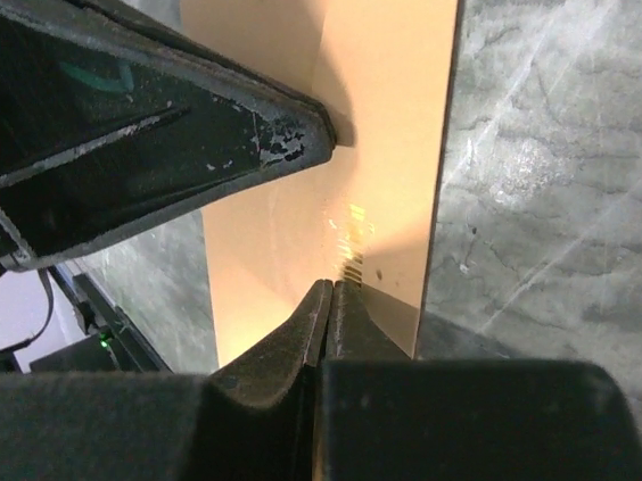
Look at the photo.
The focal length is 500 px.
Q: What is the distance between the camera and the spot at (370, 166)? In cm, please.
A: 12.8 centimeters
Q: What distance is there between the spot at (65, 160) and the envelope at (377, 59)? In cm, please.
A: 7.9 centimeters
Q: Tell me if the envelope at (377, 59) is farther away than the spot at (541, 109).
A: yes
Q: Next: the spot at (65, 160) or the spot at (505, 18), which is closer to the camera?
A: the spot at (505, 18)
